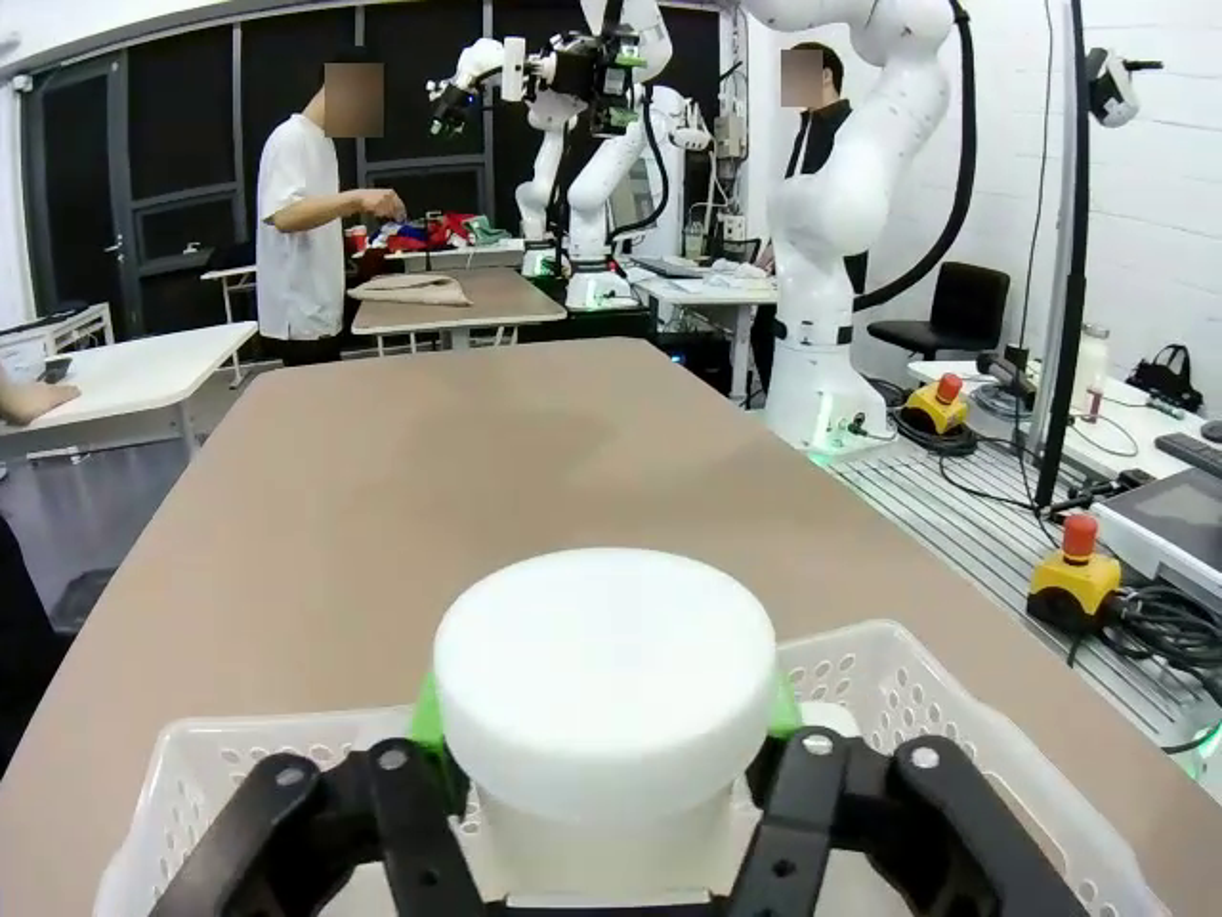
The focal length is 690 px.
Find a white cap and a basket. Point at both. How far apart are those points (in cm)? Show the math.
White cap: at (608, 673), depth ≈ 9.1 cm
Basket: at (871, 669), depth ≈ 25.9 cm
Difference across the image ≈ 12.0 cm
Depth difference = 25.9 - 9.1 = 16.8 cm
Total distance = √(difference across the image² + depth difference²) = √(12.0² + 16.8²) = 20.6 cm
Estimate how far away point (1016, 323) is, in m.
2.739
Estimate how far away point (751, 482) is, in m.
0.575
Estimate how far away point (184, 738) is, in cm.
19.7
